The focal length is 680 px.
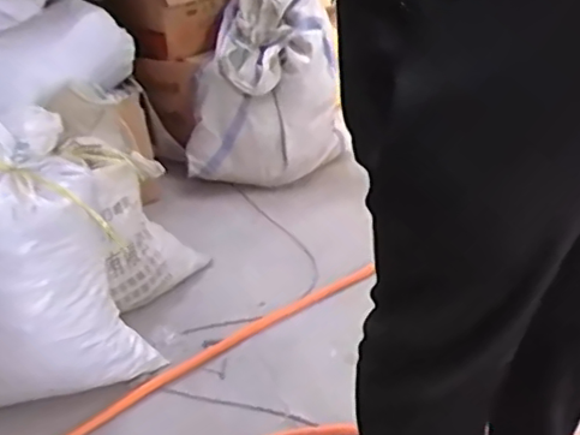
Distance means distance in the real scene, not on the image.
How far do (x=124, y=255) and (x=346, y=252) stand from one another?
1.851 feet

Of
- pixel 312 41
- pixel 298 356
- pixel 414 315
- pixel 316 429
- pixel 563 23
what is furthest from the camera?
pixel 312 41

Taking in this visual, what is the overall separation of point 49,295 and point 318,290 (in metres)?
0.674

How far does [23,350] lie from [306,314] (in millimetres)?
648

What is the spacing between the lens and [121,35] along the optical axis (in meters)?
2.156

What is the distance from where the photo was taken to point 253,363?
4.979 feet

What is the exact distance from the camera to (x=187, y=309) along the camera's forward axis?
1.675 metres

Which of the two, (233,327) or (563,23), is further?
(233,327)

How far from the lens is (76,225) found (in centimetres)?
134.9

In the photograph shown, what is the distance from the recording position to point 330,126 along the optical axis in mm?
2166

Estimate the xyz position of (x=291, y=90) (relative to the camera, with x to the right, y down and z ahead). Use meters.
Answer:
(0.004, -0.413, 2.225)

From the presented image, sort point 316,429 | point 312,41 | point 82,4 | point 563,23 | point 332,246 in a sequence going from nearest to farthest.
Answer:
point 563,23 → point 316,429 → point 332,246 → point 82,4 → point 312,41

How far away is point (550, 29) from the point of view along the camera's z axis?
1.821 feet

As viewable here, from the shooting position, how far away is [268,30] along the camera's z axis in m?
2.411

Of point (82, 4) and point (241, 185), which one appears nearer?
point (82, 4)

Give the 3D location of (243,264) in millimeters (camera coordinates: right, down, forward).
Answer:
(-127, 128, 1842)

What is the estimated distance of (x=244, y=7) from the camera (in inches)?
91.93

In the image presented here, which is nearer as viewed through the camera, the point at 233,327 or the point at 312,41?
the point at 233,327

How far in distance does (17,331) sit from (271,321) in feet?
1.908

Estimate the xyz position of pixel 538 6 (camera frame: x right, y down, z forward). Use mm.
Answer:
(197, -167, 544)

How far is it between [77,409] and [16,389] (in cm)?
13.0

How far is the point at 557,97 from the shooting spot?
23.06 inches

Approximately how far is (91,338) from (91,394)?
15.2 cm
